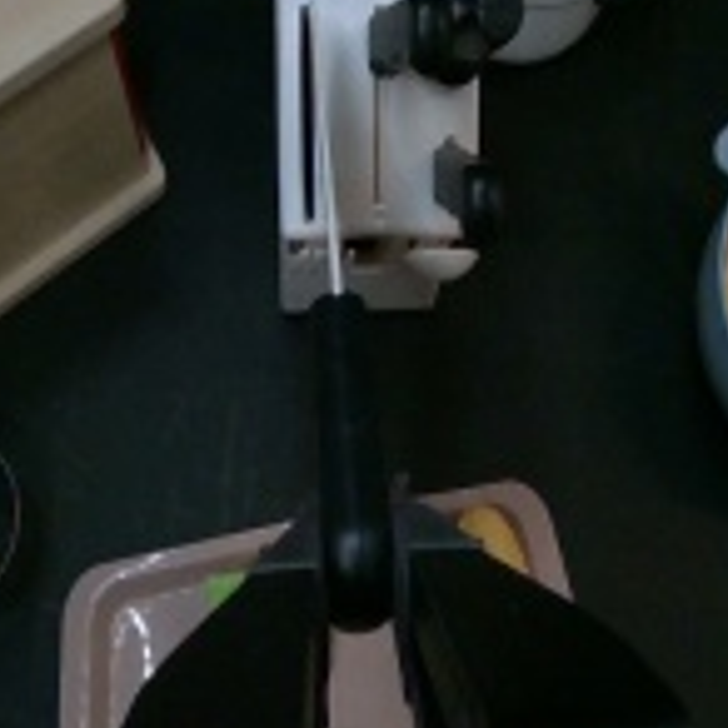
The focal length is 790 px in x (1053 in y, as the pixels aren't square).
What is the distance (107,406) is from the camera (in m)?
0.351

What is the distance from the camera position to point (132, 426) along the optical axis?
349mm

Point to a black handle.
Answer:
(346, 521)

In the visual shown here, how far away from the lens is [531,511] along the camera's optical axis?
340 millimetres

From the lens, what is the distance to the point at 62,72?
0.962ft

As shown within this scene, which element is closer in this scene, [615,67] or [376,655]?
[376,655]

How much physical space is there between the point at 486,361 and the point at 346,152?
0.133 m

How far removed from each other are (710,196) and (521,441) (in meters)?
0.140

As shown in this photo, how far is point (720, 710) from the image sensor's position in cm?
33.4

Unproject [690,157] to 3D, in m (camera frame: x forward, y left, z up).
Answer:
(0.402, -0.165, 0.078)

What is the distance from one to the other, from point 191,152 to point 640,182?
22.3 centimetres

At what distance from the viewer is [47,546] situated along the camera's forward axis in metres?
0.333

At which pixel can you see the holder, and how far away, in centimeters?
[386,152], 26.5 centimeters

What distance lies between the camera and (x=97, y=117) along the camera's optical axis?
321 mm

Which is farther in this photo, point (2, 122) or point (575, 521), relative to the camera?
point (575, 521)

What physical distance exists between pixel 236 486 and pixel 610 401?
0.175 m

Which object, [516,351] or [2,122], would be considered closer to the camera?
[2,122]

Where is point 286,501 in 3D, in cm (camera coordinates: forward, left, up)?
(34.5, 3.4, -4.6)

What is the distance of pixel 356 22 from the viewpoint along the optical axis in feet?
0.860
